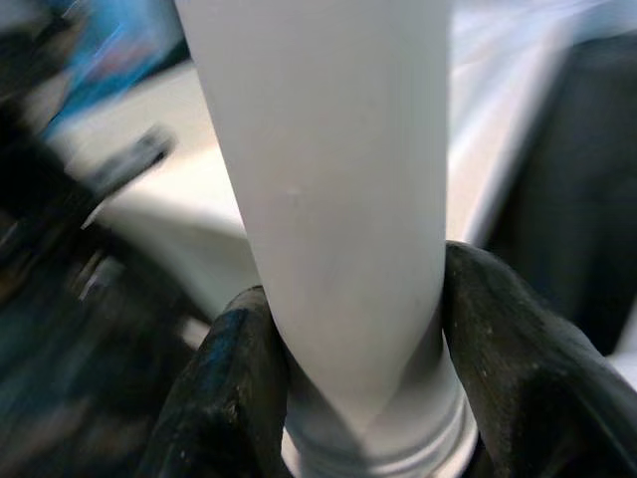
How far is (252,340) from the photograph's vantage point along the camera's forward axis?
71 millimetres

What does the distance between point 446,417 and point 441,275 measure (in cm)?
3.2

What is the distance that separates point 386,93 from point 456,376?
0.061 meters

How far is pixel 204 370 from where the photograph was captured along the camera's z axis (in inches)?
2.50

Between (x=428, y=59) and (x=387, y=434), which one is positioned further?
(x=387, y=434)

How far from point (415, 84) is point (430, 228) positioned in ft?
0.078

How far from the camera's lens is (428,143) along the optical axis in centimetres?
6.4

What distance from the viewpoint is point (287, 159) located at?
6.0 cm

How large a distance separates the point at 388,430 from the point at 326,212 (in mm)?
50

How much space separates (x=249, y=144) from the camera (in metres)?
0.062

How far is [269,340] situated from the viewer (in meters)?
0.074

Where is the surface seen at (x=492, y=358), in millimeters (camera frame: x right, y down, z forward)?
(27, 19, 62)

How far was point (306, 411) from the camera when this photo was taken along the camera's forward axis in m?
0.084

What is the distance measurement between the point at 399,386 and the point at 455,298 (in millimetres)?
21

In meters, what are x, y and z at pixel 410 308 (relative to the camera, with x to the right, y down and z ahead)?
(0.016, 0.013, 0.071)

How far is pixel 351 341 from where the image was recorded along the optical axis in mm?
72

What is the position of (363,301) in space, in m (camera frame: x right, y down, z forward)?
(0.008, 0.011, 0.068)

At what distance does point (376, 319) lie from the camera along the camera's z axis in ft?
0.229

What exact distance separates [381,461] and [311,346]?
33mm
